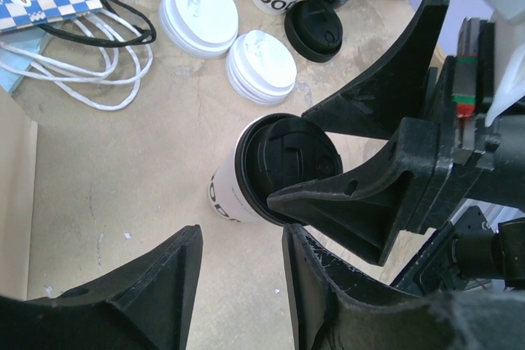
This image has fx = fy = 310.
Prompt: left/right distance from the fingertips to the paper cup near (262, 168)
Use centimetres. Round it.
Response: right: 1

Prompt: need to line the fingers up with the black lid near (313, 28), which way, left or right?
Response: right

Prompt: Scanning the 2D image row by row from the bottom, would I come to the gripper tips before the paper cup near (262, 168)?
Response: yes

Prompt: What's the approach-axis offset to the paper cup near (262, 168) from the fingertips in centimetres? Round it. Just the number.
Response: 7

